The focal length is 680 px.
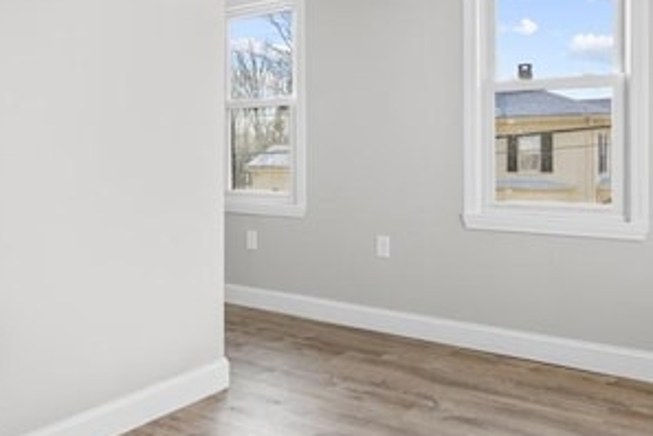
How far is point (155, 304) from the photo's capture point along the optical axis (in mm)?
2807

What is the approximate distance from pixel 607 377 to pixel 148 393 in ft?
7.43

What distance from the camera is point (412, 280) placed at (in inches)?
167

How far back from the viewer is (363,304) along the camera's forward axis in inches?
174

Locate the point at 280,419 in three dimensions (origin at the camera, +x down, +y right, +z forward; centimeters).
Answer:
(82, -21, 290)

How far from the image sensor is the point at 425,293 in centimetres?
420

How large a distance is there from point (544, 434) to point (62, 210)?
2.05m

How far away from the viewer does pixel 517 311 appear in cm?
394

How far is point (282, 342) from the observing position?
4024mm

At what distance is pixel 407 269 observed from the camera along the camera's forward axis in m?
4.25

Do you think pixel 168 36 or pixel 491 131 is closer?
pixel 168 36

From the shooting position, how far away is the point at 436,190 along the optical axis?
13.5ft

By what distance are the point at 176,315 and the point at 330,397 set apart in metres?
0.80

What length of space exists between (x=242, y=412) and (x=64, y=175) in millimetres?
1280

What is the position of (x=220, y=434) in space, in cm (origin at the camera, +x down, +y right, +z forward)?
(84, -43, 270)

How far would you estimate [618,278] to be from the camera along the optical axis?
3.65 metres

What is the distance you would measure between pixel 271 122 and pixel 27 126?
2693mm

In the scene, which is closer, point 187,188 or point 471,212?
point 187,188

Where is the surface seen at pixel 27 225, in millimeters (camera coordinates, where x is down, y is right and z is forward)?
(28, -1031, 2225)

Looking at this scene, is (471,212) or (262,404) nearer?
(262,404)

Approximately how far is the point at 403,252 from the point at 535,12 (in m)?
1.56
